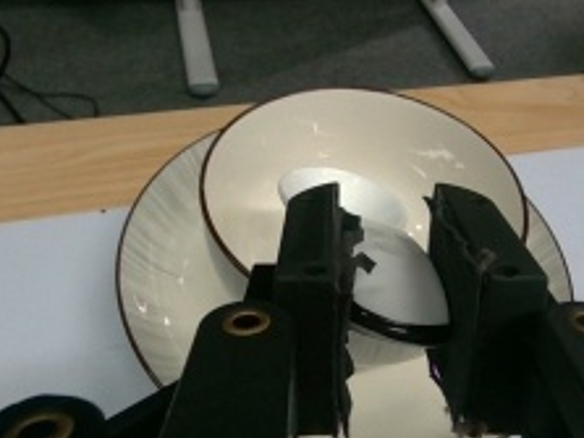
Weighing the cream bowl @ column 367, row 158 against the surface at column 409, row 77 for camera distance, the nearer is the cream bowl @ column 367, row 158.
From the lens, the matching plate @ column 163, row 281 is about 9.0 inches away.
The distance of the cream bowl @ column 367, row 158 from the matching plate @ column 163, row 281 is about 3.8 inches.
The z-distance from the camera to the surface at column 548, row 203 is 11.8 inches.
